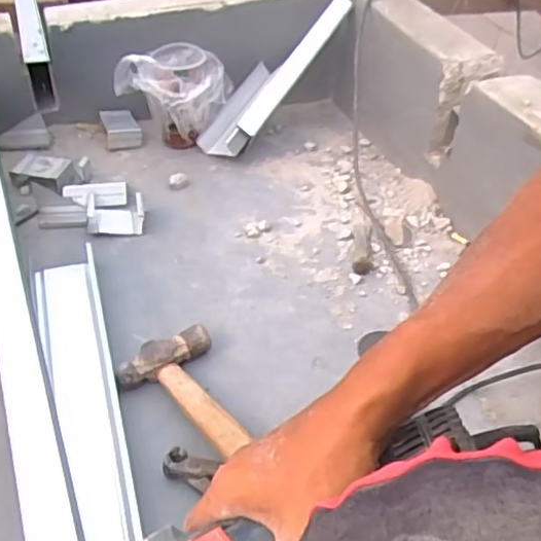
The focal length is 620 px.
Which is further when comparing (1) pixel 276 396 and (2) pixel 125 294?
(2) pixel 125 294

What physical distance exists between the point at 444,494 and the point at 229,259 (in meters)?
0.699

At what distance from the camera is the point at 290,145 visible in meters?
1.098

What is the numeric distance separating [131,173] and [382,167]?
416 mm

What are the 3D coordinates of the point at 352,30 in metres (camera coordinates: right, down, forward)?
(0.146, -0.429, 1.095)

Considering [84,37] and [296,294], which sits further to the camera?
[84,37]

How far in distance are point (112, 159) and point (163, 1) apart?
0.283 m

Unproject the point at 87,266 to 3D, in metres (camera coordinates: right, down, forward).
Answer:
(-0.236, -0.005, 0.806)

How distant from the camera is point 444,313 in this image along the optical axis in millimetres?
362

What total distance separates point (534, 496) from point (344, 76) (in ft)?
3.659

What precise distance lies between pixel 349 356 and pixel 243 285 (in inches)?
6.75

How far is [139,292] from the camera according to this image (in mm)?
793

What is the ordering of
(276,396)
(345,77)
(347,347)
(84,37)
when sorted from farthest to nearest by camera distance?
(345,77) > (84,37) > (347,347) > (276,396)

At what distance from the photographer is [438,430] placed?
15.81 inches

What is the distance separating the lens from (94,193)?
89.9 centimetres

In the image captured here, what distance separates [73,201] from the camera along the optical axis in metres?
0.894

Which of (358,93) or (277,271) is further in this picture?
(358,93)

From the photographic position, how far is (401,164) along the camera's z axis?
3.407 feet

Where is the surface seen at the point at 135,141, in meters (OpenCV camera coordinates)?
(-0.227, -0.217, 1.040)

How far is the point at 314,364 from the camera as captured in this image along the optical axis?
0.730m

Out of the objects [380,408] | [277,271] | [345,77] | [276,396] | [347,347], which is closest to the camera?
[380,408]

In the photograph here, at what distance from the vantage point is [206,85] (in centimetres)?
97.1

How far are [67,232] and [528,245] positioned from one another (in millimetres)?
680
